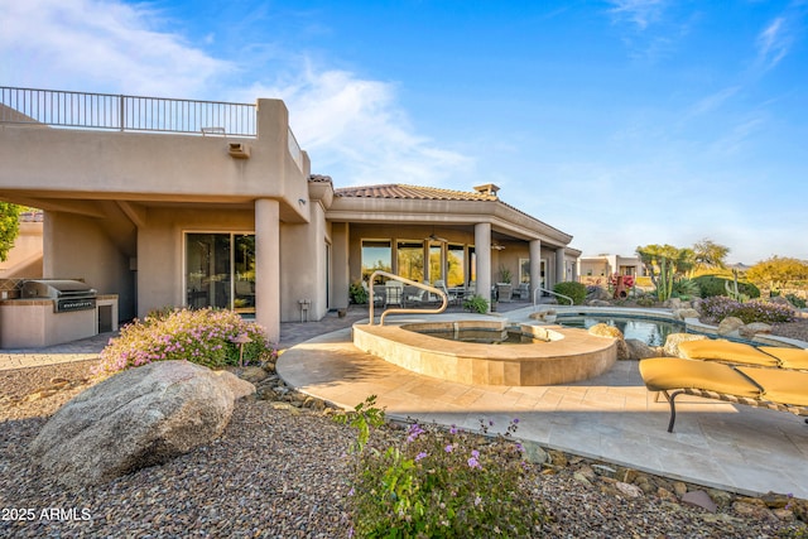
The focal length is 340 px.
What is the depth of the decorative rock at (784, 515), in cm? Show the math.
Endpoints: (771, 512), (795, 517)
Actual span ≈ 15.8 cm
Apparent span = √((795 - 771)² + (517 - 512)²) = 25 px
Depth = focal length × actual span / apparent span = 340 × 15.8 / 25 = 214.9 cm
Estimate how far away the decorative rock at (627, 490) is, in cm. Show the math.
Endpoints: (615, 486), (641, 493)
Actual span ≈ 19.6 cm
Apparent span = √((641 - 615)² + (493 - 486)²) = 27 px
Depth = focal length × actual span / apparent span = 340 × 19.6 / 27 = 246.8 cm
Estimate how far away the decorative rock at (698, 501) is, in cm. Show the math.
Endpoints: (682, 495), (717, 507)
Actual span ≈ 25.5 cm
Apparent span = √((717 - 682)² + (507 - 495)²) = 37 px
Depth = focal length × actual span / apparent span = 340 × 25.5 / 37 = 234.3 cm
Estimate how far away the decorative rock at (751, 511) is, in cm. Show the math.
Endpoints: (732, 508), (772, 513)
Actual span ≈ 26.4 cm
Apparent span = √((772 - 732)² + (513 - 508)²) = 40 px
Depth = focal length × actual span / apparent span = 340 × 26.4 / 40 = 224.4 cm
